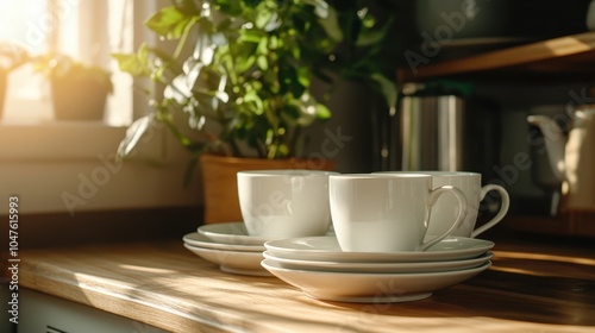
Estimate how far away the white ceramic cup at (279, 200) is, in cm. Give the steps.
Opposite edges: (239, 203), (329, 203)
Real size ≈ 10.7 cm
Size in the image = 329 − 239 = 90 px
Focal length ≈ 830 px
Distance = focal length × real size / size in the image = 830 × 10.7 / 90 = 98.7 cm
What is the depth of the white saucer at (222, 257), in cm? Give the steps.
Opposite edges: (183, 245), (262, 256)
Real size ≈ 9.4 cm
Size in the image = √((262 − 183)² + (256 − 245)²) = 80 px
Distance = focal length × real size / size in the image = 830 × 9.4 / 80 = 97.5 cm
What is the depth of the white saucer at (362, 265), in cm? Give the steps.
Opposite edges: (264, 258), (492, 258)
Real size ≈ 20.9 cm
Size in the image = 492 − 264 = 228 px
Distance = focal length × real size / size in the image = 830 × 20.9 / 228 = 76.1 cm
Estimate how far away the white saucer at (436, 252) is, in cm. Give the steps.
Opposite edges: (265, 248), (492, 248)
Real size ≈ 21.8 cm
Size in the image = 492 − 265 = 227 px
Distance = focal length × real size / size in the image = 830 × 21.8 / 227 = 79.7 cm
